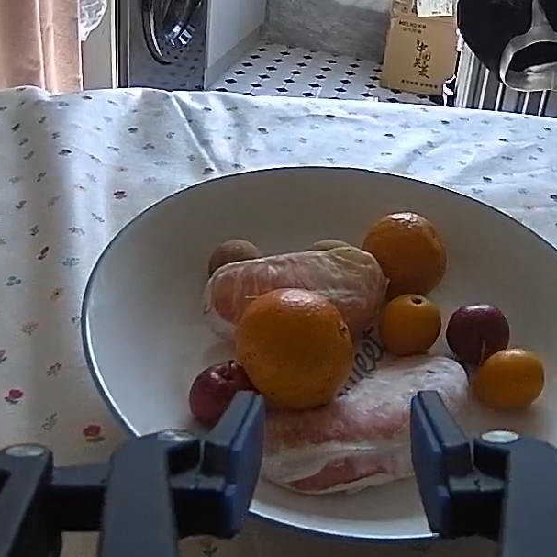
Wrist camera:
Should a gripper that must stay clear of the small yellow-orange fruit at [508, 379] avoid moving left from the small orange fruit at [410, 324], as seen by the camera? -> No.
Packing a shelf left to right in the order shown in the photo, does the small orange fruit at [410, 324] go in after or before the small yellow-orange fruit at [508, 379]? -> Before.
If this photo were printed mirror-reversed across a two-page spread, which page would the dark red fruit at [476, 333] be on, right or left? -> Left.
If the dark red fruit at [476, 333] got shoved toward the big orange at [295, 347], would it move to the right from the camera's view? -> No.
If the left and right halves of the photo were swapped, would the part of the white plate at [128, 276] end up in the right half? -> Yes.
